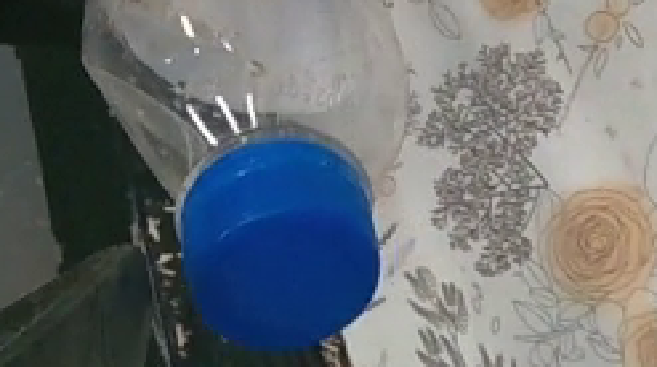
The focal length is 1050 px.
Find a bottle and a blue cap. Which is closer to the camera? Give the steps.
Bottle: at (240, 43), depth ≈ 17.9 cm
Blue cap: at (275, 216), depth ≈ 15.3 cm
Compare the depths: 15.3 < 17.9
Closer to the camera: blue cap
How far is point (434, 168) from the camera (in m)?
0.395
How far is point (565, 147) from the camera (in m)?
0.368
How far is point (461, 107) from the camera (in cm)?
39.5
